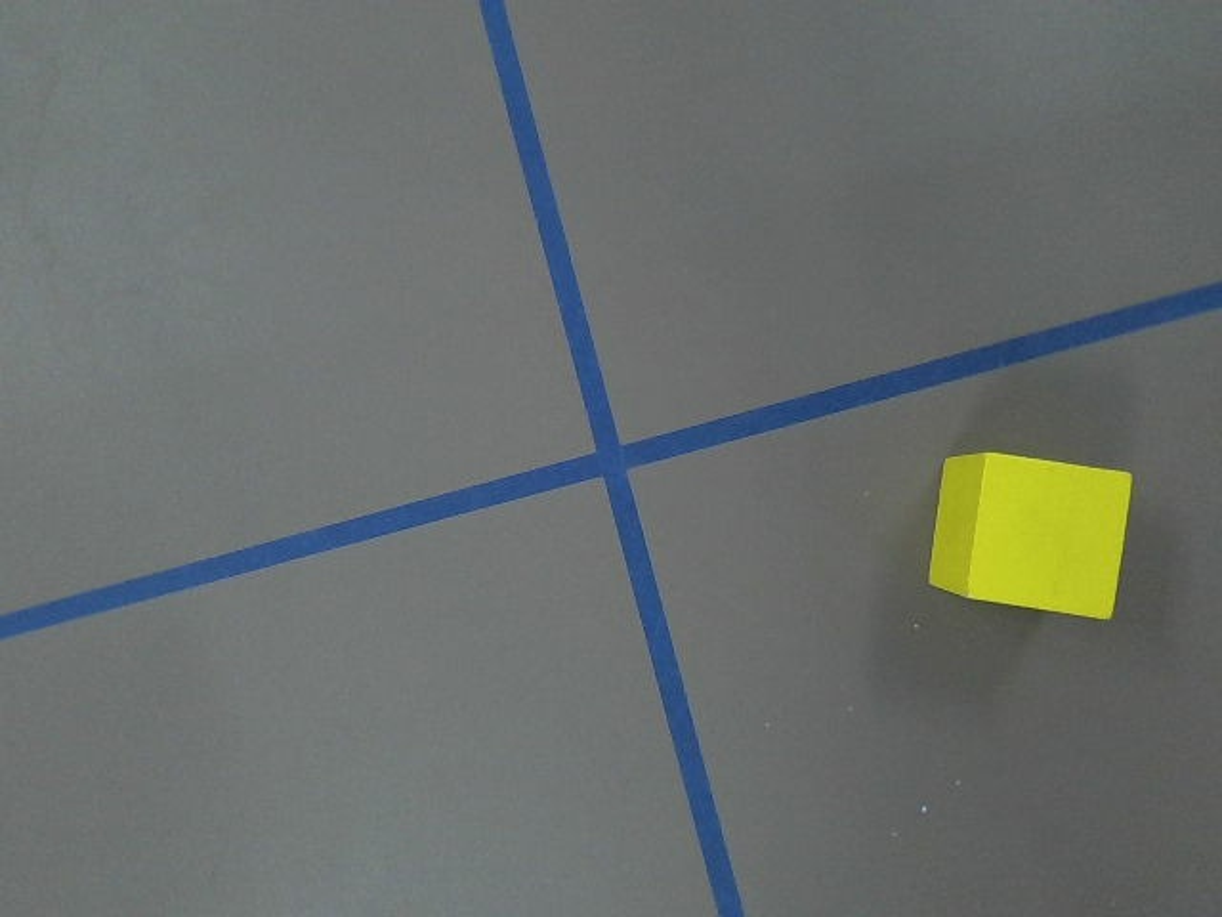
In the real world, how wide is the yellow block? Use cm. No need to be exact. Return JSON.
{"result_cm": 6}
